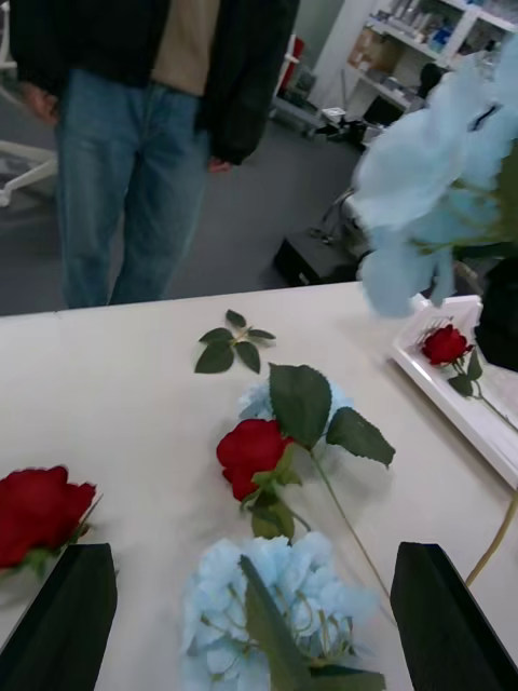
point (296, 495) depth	19.0 inches
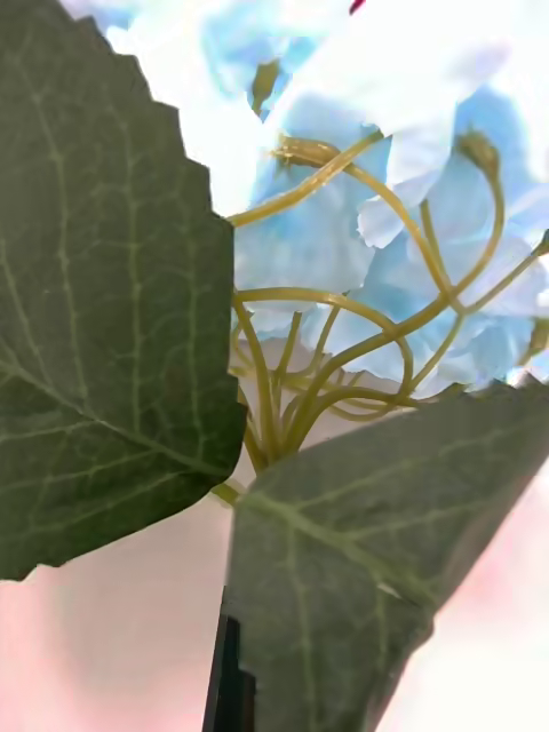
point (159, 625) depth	6.2 inches
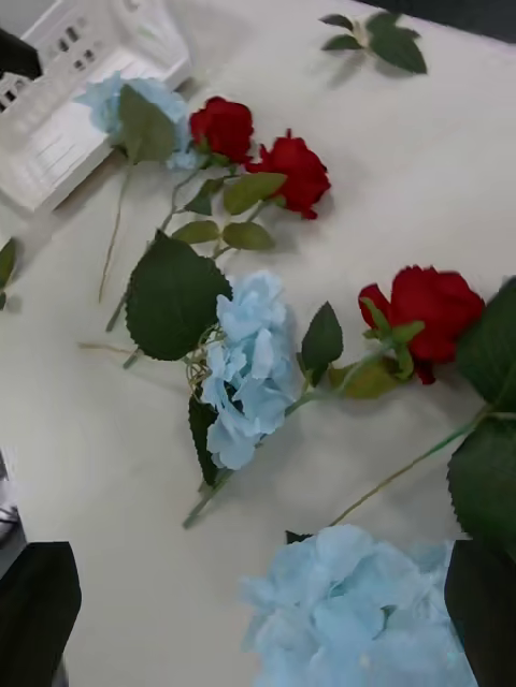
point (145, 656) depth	13.9 inches
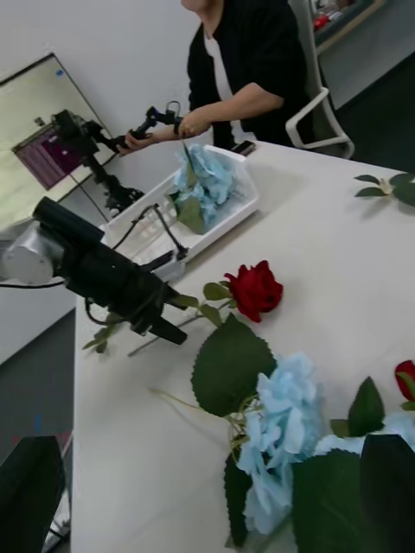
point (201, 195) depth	31.6 inches
